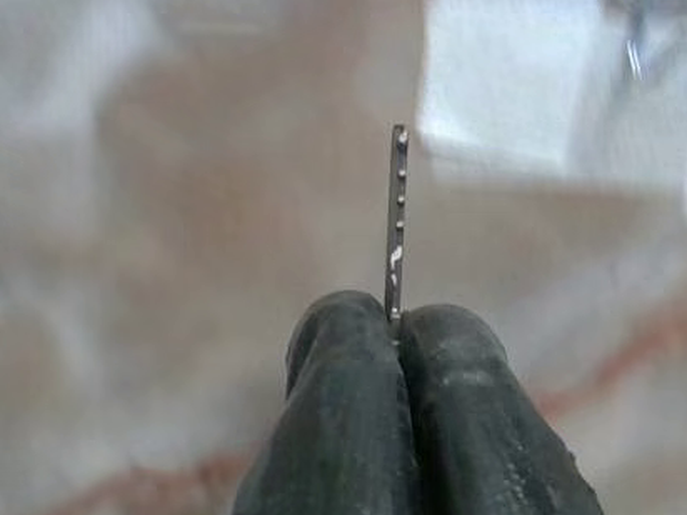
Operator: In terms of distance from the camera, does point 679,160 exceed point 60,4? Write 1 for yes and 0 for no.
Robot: 1
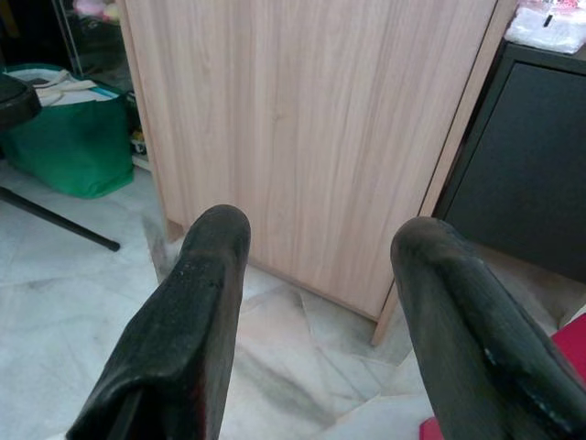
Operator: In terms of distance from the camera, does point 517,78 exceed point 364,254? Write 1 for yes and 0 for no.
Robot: 0
